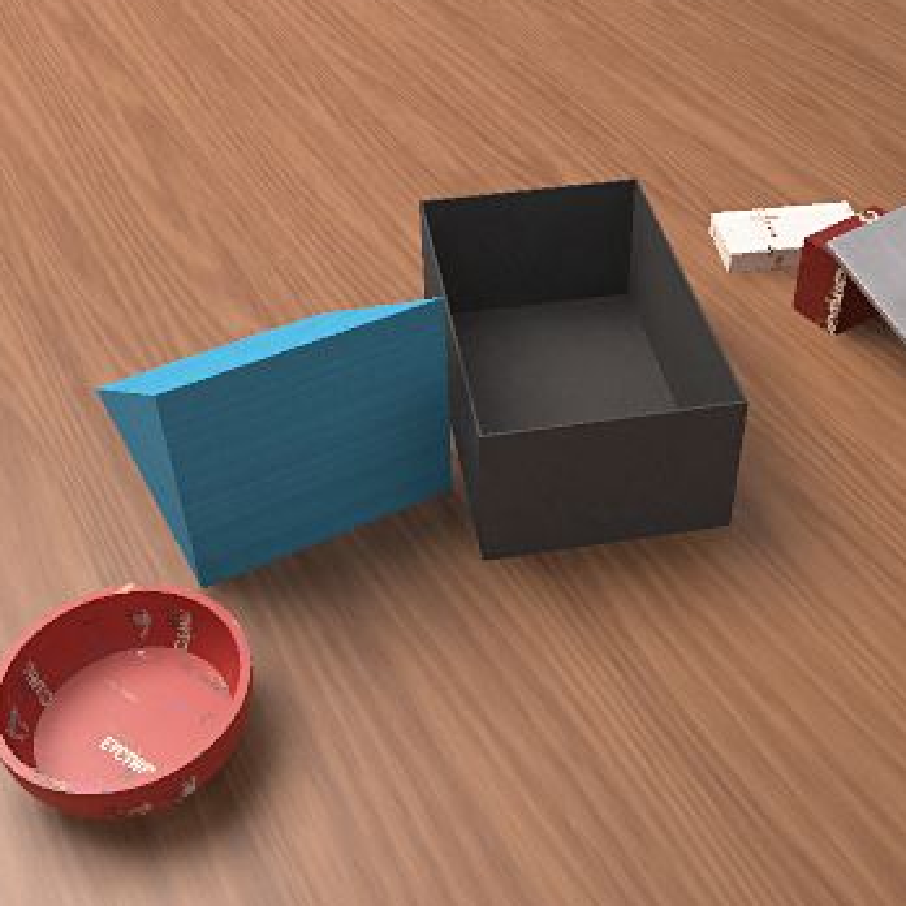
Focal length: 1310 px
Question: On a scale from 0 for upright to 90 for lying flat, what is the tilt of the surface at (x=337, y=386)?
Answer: 0 degrees

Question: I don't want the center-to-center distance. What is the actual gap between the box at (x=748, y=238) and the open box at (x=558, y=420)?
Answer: 0.067 meters

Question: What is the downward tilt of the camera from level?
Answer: 43 degrees

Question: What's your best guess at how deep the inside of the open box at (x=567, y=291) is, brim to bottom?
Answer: 0.080 meters

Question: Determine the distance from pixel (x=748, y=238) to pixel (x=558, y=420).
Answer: 0.199 meters

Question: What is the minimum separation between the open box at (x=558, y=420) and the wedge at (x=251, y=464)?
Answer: 0.006 meters

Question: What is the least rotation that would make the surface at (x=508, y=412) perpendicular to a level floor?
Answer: 90 degrees

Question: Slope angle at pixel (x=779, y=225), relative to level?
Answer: 0 degrees

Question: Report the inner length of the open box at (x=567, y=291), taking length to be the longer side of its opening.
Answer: 0.197 meters

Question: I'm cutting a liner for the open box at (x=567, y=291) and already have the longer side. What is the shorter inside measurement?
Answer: 0.123 meters

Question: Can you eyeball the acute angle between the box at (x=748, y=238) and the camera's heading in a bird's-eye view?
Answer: 85 degrees

